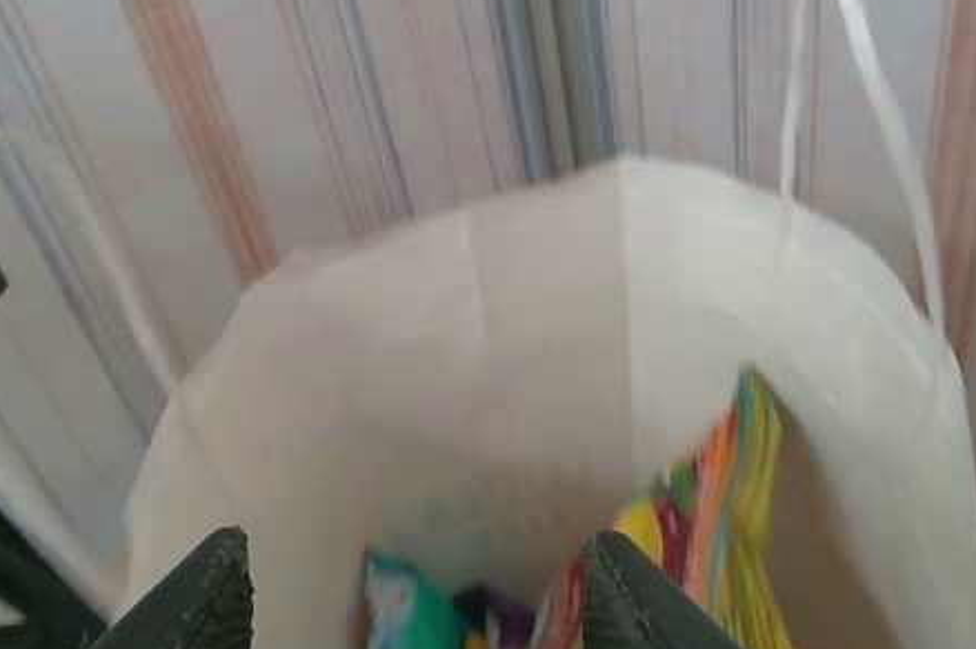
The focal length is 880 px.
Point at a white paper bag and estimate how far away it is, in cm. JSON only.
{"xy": [450, 390], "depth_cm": 31.7}
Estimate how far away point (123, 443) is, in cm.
61.6
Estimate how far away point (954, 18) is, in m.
0.382
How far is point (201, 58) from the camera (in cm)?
53.5
